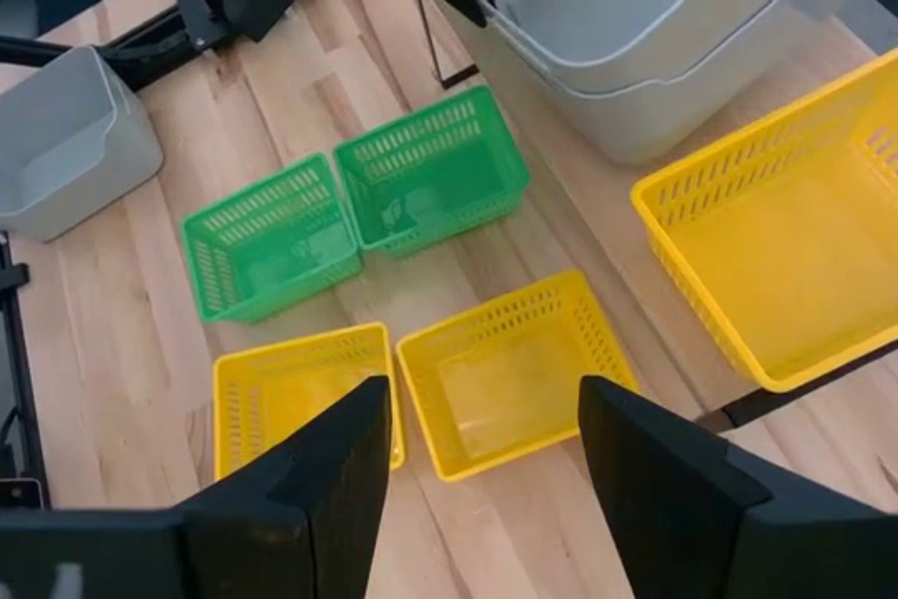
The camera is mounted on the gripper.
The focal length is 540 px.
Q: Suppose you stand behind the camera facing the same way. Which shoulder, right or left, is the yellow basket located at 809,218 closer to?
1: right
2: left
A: 1
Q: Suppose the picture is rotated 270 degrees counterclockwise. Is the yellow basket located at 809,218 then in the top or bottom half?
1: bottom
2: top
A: 1
